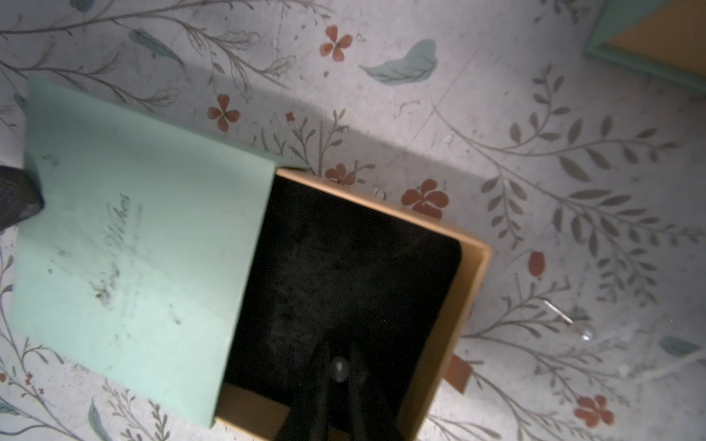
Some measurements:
The distance between the lens and the point at (201, 93) is one hundred nine millimetres.
From where the picture was taken, the point at (306, 333) is about ninety-four millimetres away.
The camera is separated from the point at (235, 418) by ninety millimetres.
The camera depth at the point at (57, 283) is ninety-two millimetres.
The point at (386, 107) appears at a camera distance of ninety-eight millimetres.
Of the point at (164, 358) and the point at (185, 74), the one in front from the camera's view is the point at (164, 358).
